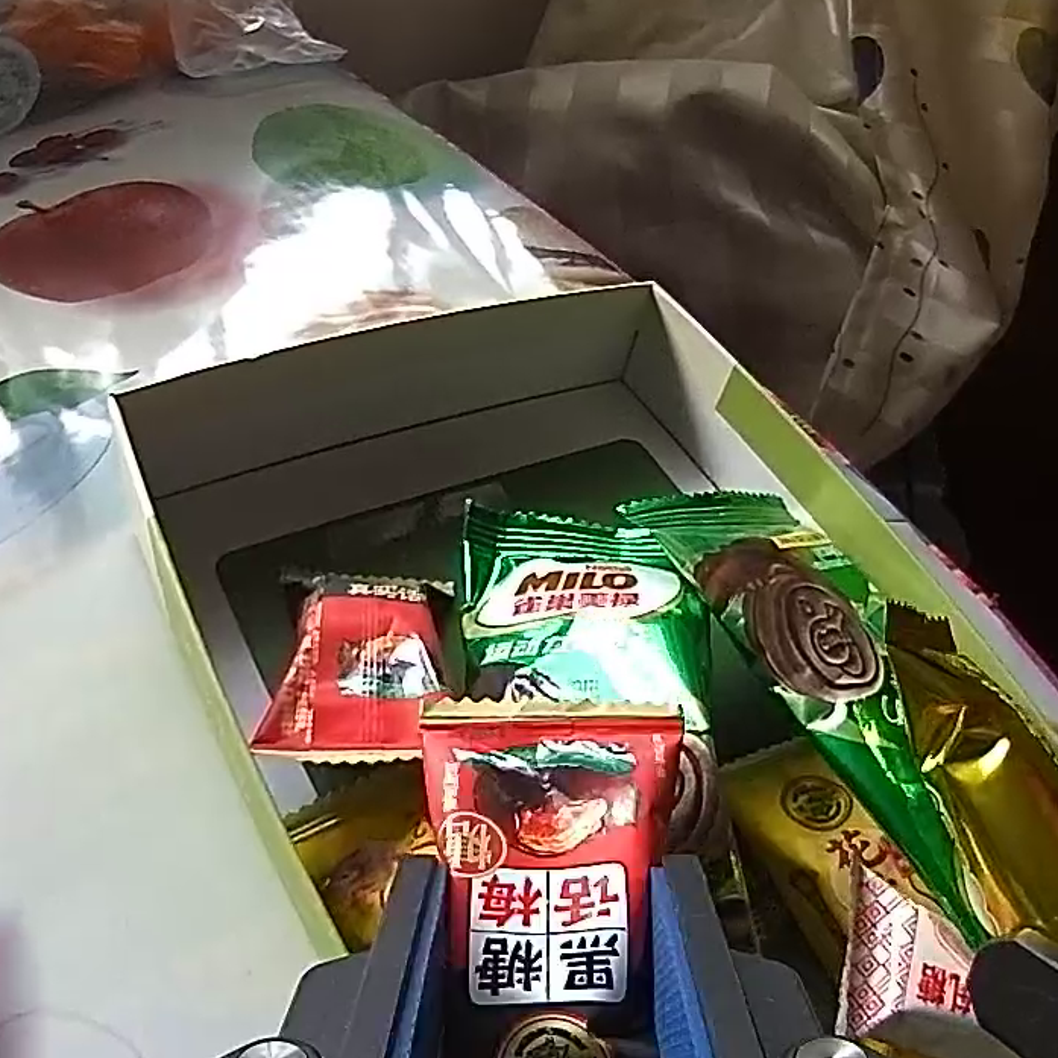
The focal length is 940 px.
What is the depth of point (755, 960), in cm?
9.8
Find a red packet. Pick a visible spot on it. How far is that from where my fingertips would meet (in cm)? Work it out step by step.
Where the fingertips would meet: pixel (536, 893), depth ≈ 13.1 cm
Red packet: pixel (363, 667), depth ≈ 16.6 cm
Forward = object depth - fingertip depth = 16.6 - 13.1 = 3.5 cm
Right of the fingertips ≈ -3.1 cm
Down from the fingertips ≈ -3.2 cm
Distance = √(forward² + right² + down²) = √(3.5² + (-3.1)² + (-3.2)²) = 5.7 cm
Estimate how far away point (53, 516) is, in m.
0.204
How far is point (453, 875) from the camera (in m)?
0.120
